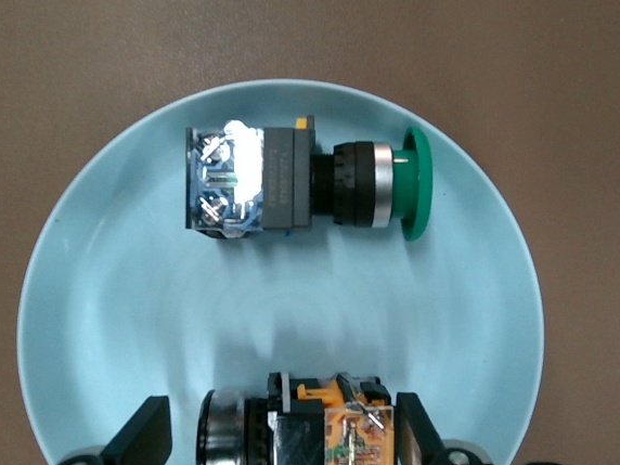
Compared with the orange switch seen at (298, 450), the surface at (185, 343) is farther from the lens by three centimetres.
